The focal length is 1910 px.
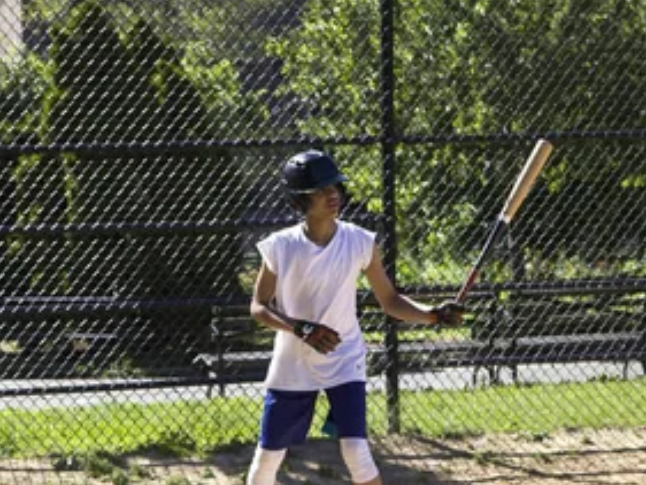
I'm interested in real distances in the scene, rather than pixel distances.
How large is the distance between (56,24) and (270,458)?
557 cm

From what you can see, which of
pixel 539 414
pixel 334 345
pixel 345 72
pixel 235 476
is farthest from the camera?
pixel 345 72

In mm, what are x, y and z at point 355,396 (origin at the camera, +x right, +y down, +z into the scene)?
(132, 631, 7806)

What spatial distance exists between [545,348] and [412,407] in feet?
3.87

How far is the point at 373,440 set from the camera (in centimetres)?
1108

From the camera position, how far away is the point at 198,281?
13474 mm

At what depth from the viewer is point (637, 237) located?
17102 mm

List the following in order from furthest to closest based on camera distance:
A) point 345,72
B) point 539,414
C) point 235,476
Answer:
point 345,72 > point 539,414 > point 235,476

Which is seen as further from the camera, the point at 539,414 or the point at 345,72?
the point at 345,72

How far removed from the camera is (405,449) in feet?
36.2

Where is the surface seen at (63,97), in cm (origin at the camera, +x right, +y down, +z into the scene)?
(-202, -113, 1485)

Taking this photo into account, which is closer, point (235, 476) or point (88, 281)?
point (235, 476)

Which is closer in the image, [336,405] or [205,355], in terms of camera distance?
[336,405]

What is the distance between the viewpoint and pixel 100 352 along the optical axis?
12.0m

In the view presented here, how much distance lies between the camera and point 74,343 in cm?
1170

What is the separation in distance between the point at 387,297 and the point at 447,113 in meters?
9.69

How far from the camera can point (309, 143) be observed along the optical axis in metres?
10.7

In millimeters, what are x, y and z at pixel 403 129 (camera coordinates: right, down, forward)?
(769, -1076, 18292)

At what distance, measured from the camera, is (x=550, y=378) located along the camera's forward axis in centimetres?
1633

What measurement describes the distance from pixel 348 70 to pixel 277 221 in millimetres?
4062

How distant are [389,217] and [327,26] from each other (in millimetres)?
3879

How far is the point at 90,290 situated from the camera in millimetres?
14002

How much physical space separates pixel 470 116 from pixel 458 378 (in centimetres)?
419
